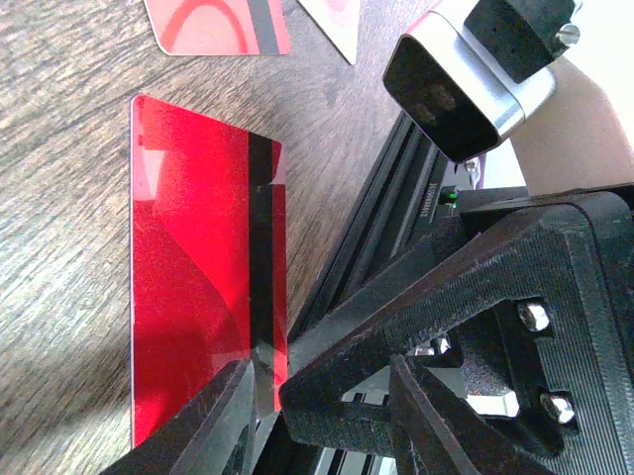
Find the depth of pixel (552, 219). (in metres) 0.082
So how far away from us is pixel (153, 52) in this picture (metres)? 0.087
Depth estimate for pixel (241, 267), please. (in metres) 0.112
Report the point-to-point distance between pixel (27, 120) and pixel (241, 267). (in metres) 0.061
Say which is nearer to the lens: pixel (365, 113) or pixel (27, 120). pixel (27, 120)
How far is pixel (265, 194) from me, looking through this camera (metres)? 0.122
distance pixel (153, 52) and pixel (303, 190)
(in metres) 0.066
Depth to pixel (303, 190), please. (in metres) 0.139
